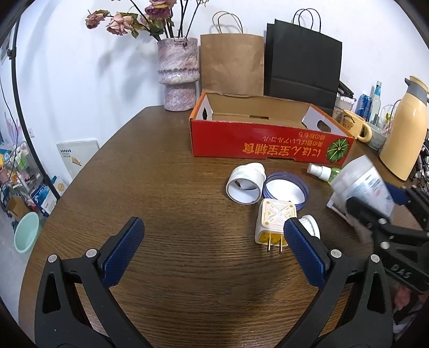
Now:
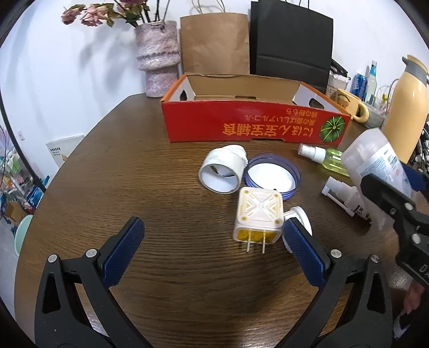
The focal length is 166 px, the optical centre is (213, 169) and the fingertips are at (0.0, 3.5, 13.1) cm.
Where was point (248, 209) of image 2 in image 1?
[270, 216]
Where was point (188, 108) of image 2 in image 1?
[213, 127]
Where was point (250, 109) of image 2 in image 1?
[267, 131]
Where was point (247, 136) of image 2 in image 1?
[264, 154]
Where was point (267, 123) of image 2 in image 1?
[281, 144]
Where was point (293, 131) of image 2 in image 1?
[304, 151]
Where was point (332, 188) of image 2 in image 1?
[336, 202]
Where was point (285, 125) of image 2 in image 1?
[296, 146]
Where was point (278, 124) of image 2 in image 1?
[291, 145]
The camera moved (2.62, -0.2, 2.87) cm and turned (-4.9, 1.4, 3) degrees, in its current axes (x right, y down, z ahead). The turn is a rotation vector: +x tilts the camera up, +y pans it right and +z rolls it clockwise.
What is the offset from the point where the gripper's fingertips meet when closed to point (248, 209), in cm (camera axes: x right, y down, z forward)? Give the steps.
Same point in image 1: (270, 216)
Lens distortion: too large to triangulate
Depth by eye ~ 12.9 cm
Right of the camera ~ 2.9 cm
Down from the camera ~ 3.2 cm
From the fingertips = (right, down, depth) - fingertips = (2.9, 3.2, 12.9) - (0.0, 3.5, 13.1) = (2.9, -0.3, -0.2) cm
If I closed now, would that point be between the fingertips? maybe
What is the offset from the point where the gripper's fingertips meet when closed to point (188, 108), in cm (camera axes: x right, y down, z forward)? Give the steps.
Same point in image 1: (213, 127)
Lens distortion: too large to triangulate
Depth by eye ~ 21.4 cm
Right of the camera ~ -3.5 cm
Down from the camera ~ -8.4 cm
From the fingertips = (right, down, depth) - fingertips = (-3.5, -8.4, 21.4) - (0.0, 3.5, 13.1) = (-3.5, -11.9, 8.3) cm
If I closed now, would that point be between the fingertips? no
